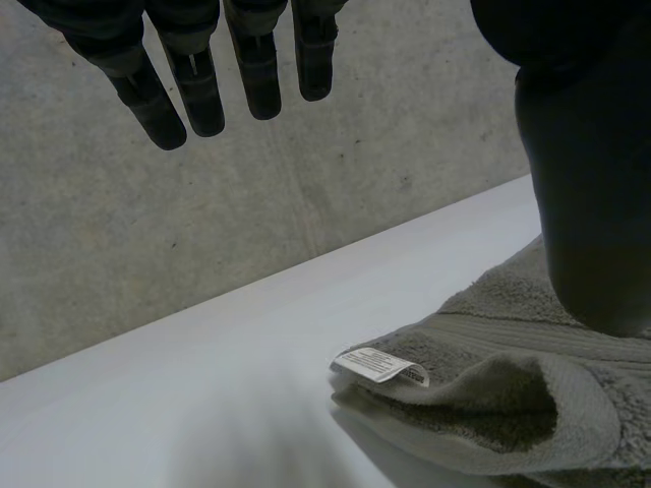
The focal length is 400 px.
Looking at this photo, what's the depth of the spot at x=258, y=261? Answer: Approximately 658 mm.
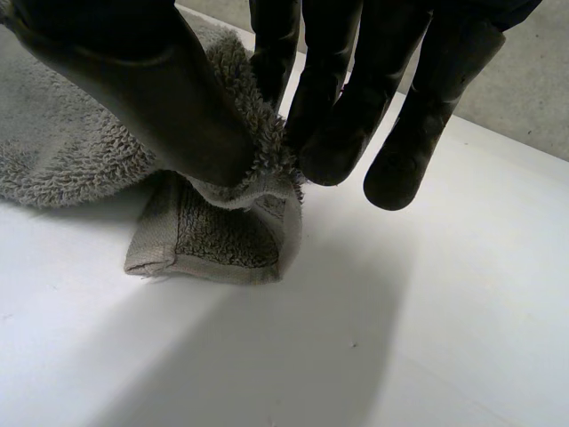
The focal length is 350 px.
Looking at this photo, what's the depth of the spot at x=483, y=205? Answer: Approximately 276 mm.
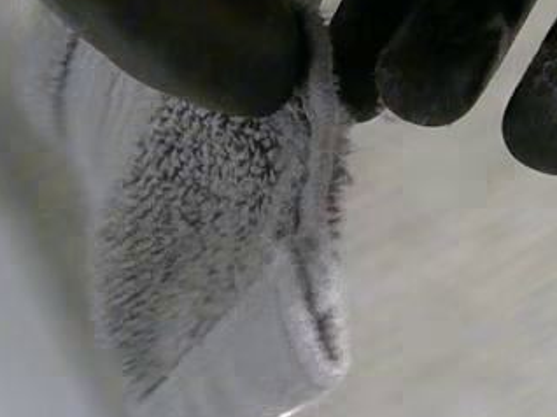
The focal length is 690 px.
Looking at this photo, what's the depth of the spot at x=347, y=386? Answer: Approximately 529 mm.
